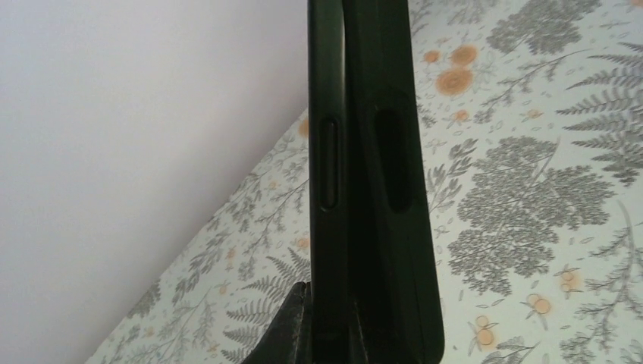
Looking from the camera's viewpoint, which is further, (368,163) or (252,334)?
(252,334)

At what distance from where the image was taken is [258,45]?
0.380m

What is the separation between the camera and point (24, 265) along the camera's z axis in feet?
1.043

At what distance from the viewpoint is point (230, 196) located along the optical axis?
1.441 ft

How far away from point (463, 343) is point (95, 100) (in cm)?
37.5

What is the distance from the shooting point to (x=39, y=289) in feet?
1.106

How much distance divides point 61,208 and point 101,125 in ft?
0.304

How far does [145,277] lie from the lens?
420mm

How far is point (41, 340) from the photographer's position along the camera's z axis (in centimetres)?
36.4

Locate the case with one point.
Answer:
(396, 152)

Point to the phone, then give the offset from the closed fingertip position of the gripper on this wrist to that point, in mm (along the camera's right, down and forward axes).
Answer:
[327,152], offset (-1, -40, -34)

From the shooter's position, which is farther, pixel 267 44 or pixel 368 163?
pixel 267 44

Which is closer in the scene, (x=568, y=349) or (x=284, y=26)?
(x=568, y=349)

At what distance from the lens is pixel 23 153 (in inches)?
10.96

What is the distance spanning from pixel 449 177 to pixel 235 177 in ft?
0.895

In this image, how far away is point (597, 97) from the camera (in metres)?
0.300

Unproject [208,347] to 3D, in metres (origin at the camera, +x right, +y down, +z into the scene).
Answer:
(-0.120, 0.174, 0.341)

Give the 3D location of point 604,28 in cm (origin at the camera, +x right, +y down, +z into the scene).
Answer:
(28.7, -15.5, 33.1)

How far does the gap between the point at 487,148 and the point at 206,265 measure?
34.0 centimetres
